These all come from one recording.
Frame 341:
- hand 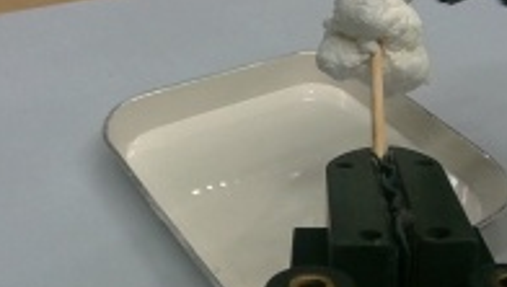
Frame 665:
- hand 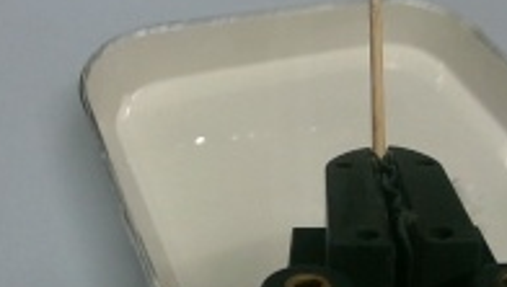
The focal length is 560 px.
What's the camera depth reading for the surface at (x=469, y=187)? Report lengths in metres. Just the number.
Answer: 0.184
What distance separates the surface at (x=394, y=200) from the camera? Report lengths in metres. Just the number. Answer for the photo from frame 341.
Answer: 0.087
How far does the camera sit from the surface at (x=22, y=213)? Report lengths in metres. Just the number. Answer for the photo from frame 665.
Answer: 0.163
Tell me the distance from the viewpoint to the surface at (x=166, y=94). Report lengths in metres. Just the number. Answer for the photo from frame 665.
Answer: 0.199
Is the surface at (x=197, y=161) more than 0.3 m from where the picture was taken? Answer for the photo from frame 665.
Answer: No
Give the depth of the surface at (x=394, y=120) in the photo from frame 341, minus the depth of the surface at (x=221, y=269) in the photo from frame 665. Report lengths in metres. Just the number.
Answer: 0.149
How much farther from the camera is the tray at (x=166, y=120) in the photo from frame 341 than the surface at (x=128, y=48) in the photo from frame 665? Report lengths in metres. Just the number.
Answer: 0.103
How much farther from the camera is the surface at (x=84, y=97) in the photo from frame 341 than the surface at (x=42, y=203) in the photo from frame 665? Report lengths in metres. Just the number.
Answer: 0.149
